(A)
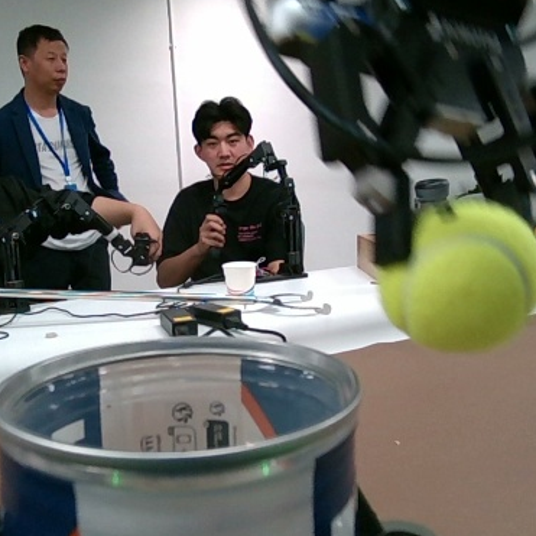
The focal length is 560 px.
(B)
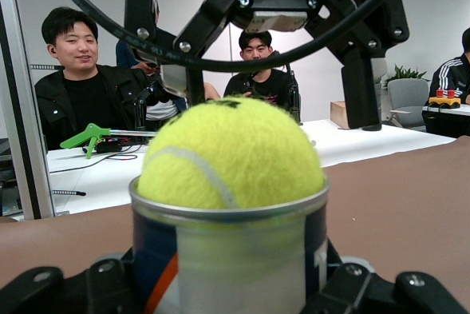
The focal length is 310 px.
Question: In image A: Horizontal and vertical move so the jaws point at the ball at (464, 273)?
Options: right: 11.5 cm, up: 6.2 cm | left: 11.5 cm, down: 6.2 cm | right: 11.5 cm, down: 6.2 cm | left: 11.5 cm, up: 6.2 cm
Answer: right: 11.5 cm, up: 6.2 cm

